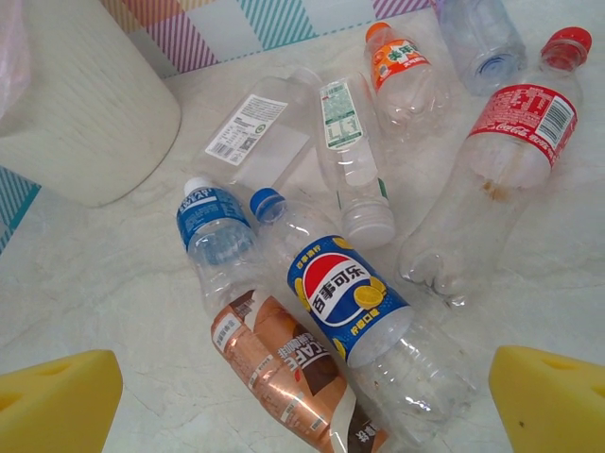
Query: How far back is the Pepsi bottle at (345, 297) relative to the point at (552, 417), as seen by the camera in centimetres? Leave out the unit.
Result: 16.8
Query: is the brown bottle at (284, 373) nearer to camera compared to the point at (601, 125)
Reply YES or NO.
Result: YES
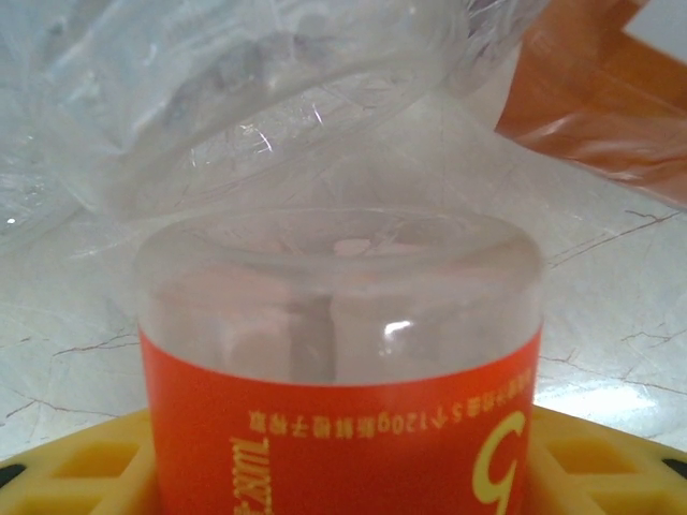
Query: How far back is the point at (119, 200) relative to the orange-labelled bottle at (344, 418), as seen by the camera in centimetres? Leave out the unit.
Result: 5.6
Query: is the point at (532, 83) nearer to camera compared to the point at (54, 400)
Reply YES or NO.
Result: YES
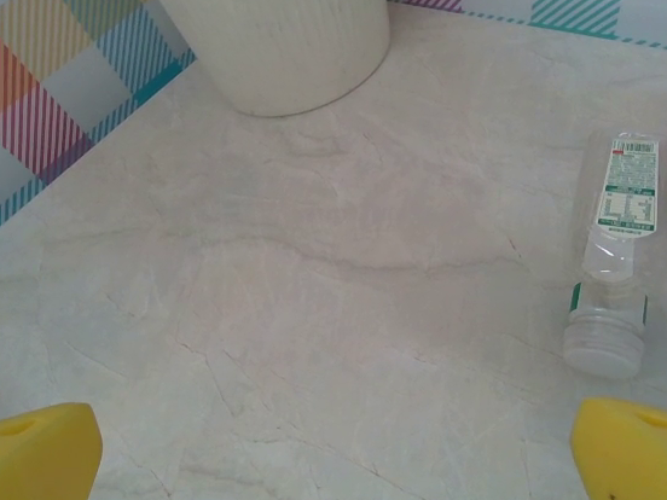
Query: How far back is the point at (57, 321) relative to the green-label bottle at (613, 259), as seen by the camera in centimetres? Leave out the unit.
Result: 16.2
Query: is the point at (10, 123) nearer to camera compared to the bin at (297, 40)
Reply YES or NO.
Result: NO
